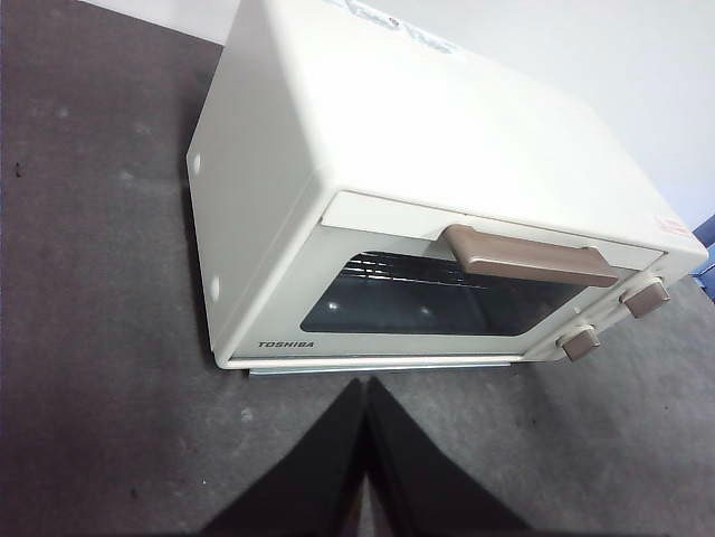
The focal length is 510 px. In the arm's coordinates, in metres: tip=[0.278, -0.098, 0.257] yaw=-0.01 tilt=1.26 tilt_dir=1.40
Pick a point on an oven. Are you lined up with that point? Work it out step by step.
Oven: at (425, 167)
Spot straight below the gripper: below the image
Gap right in the image ≈ 0.042 m
Gap up in the image ≈ 0.167 m
Image right, in the arm's axes = (cos(yaw), sin(yaw)) = (cos(-0.01), sin(-0.01)) = (1.000, -0.010)
Image up, in the arm's axes = (-sin(yaw), cos(yaw)) = (0.010, 1.000)
Move = gap right × image right + gap up × image up = 0.042 × (1.000, -0.010) + 0.167 × (0.010, 1.000) = (0.044, 0.167) m
Target = tip + move = (0.278, -0.098) + (0.044, 0.167) = (0.322, 0.069) m
Length of the move = √(0.044² + 0.167²) = 0.173 m
Lined up (within 0.02 m)? 0.173 ≥ 0.02, so no
